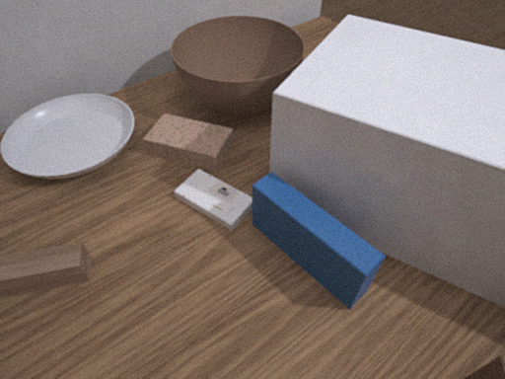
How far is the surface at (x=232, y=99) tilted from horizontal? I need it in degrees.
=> 70°
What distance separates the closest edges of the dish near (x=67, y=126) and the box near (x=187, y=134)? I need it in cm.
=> 1.3 centimetres
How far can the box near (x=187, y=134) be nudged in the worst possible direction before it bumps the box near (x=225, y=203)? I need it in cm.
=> 0.8 centimetres
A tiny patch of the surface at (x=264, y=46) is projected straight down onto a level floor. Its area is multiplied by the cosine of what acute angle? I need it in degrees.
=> 65°
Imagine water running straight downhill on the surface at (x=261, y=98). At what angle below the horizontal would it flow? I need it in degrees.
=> 67°
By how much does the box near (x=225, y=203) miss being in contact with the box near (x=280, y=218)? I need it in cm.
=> 0.9 centimetres
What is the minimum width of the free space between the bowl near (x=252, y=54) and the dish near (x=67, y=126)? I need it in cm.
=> 5.8 centimetres
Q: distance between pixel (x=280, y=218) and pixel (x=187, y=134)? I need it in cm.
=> 13.3 centimetres
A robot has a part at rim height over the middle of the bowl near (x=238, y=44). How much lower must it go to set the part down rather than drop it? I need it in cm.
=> 5.7 centimetres
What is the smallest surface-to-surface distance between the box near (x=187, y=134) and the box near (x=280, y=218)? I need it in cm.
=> 6.3 centimetres
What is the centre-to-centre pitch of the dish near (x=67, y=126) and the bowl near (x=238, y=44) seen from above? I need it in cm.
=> 17.1 centimetres
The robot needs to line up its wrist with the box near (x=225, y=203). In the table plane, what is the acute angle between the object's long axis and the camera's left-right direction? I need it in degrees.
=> 35°
